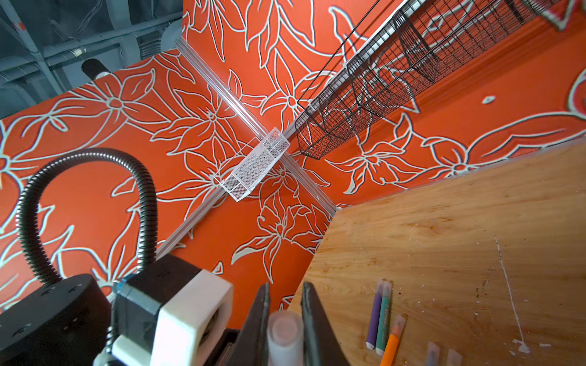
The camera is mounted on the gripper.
The z-distance from the camera to the spot at pixel (x=303, y=238) is 86.4 cm.
The z-distance from the camera to the spot at pixel (x=78, y=253) is 52.7 cm.
The z-distance from the camera to the spot at pixel (x=359, y=315) is 46.9 cm.
The z-distance from the camera to the spot at pixel (x=164, y=190) is 66.5 cm.
The z-distance from the camera to the spot at pixel (x=164, y=257) is 11.8 cm.
The z-distance from the camera to the spot at pixel (x=167, y=124) is 72.8 cm.
The distance from the camera to the spot at pixel (x=411, y=190) comes out to 63.8 cm.
